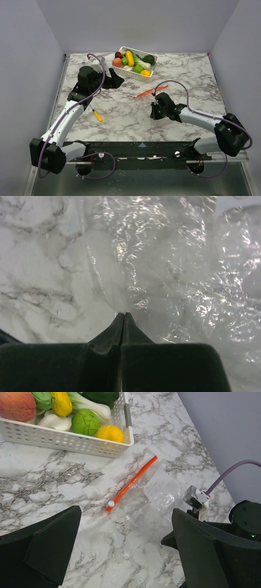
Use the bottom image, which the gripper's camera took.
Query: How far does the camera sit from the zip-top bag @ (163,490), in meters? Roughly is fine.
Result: Roughly 0.53 meters
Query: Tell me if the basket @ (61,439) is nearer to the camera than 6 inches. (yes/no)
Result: No
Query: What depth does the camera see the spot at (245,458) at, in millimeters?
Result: Roughly 671 millimeters
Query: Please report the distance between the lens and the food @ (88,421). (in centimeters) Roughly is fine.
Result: Roughly 39 centimeters
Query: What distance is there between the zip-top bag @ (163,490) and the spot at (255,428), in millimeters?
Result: Roughly 457 millimeters
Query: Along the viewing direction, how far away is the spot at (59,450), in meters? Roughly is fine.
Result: Roughly 0.40 meters
